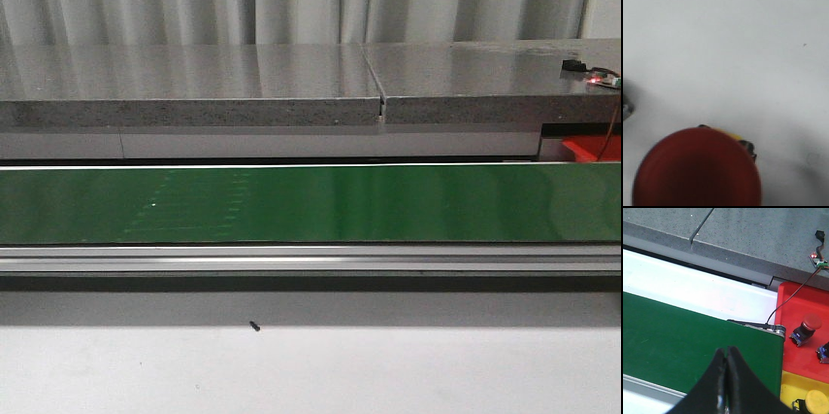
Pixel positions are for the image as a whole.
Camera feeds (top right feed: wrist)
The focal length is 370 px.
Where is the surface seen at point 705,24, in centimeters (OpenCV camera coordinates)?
(-1.1, -4.3, 20.0)

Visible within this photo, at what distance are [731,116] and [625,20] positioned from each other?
0.262ft

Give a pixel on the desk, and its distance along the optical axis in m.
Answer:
[743,2], 0.201 m

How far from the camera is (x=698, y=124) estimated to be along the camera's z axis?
191 mm

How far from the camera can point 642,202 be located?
0.113 metres

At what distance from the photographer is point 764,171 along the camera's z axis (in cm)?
18.6

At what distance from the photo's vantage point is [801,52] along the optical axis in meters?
0.194

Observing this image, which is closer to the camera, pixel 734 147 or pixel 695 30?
pixel 734 147

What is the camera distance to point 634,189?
0.380ft

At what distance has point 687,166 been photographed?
0.114m

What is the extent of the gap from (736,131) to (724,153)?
0.075 metres

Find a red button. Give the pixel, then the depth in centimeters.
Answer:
(696, 195), 11.2 centimeters

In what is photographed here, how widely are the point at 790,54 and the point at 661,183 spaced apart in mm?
109

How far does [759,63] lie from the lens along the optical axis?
0.194 m

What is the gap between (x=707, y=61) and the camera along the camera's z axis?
196 mm

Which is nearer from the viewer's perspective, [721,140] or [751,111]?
[721,140]

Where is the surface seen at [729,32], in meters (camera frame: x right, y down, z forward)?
(0.002, -0.038, 0.198)

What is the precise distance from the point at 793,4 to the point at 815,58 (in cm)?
3.3
